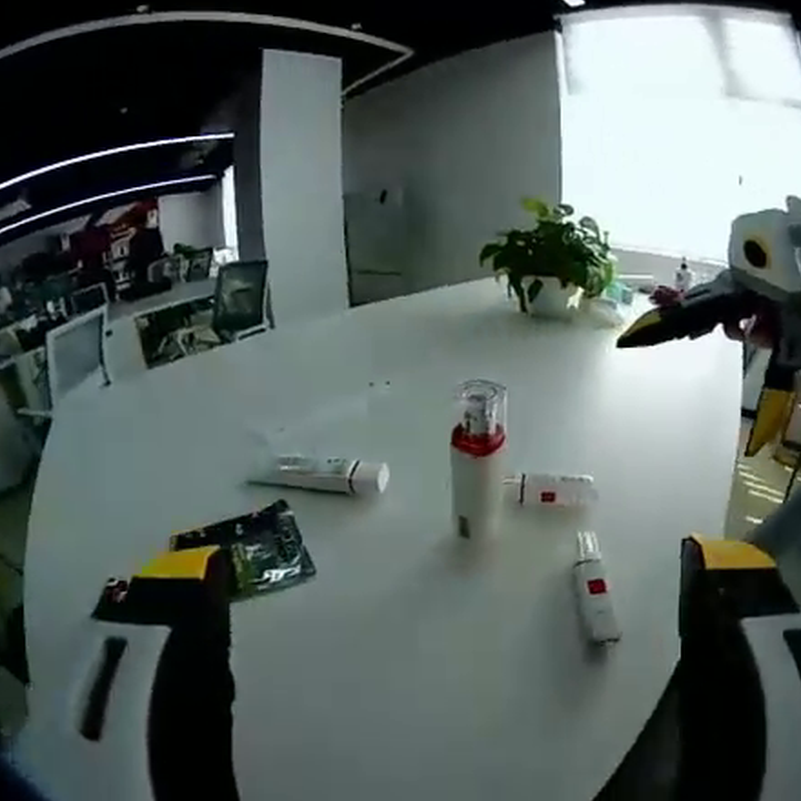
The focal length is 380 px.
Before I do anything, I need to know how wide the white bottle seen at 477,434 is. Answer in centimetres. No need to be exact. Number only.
4
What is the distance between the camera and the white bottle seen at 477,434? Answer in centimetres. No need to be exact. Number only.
31
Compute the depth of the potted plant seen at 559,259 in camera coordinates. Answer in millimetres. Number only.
1011
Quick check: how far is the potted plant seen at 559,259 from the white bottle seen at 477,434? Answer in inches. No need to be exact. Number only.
33
